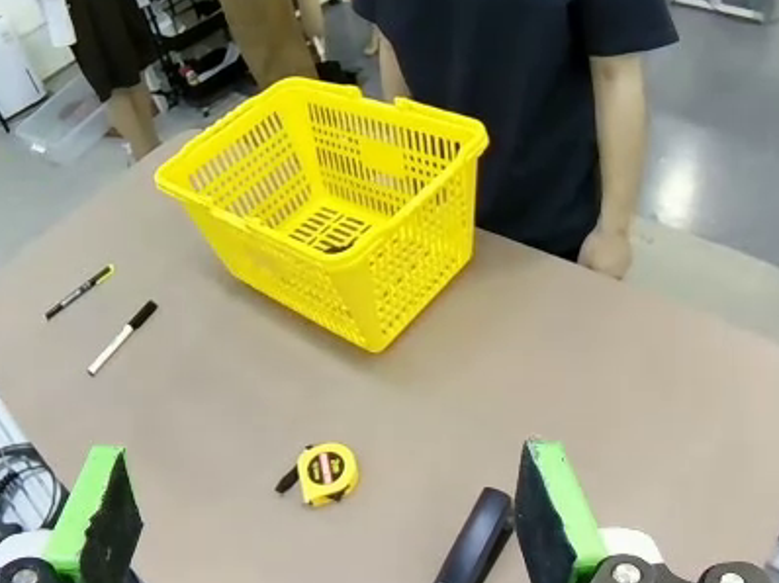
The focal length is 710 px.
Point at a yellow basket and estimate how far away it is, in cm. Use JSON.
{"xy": [329, 206], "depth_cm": 103.0}
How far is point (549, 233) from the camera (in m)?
1.024
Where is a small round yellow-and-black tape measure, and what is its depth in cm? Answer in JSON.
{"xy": [321, 470], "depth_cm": 68.5}
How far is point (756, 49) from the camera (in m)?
2.654
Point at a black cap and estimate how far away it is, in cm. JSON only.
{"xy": [145, 313], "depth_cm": 97.4}
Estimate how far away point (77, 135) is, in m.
3.523
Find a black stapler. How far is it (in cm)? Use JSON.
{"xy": [472, 550], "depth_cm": 55.0}
